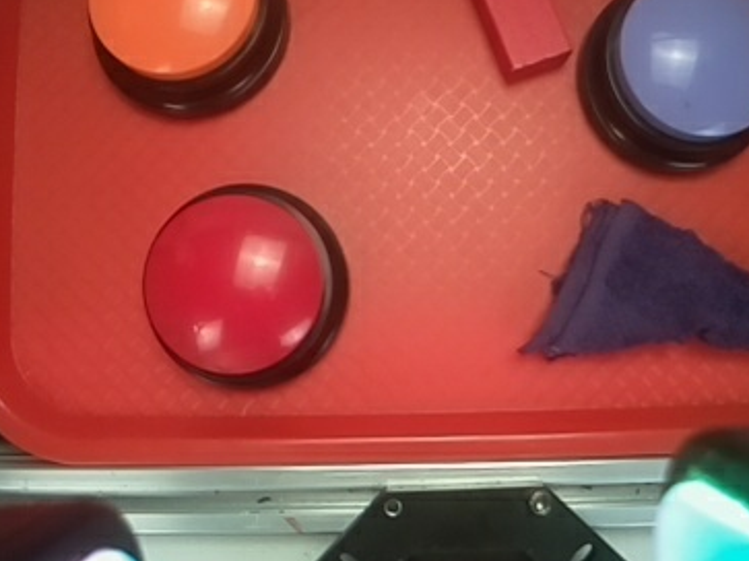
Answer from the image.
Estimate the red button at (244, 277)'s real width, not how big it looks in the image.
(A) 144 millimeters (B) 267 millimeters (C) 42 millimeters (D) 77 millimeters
(D) 77 millimeters
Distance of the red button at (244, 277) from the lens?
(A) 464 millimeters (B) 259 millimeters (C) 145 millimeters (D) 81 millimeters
(B) 259 millimeters
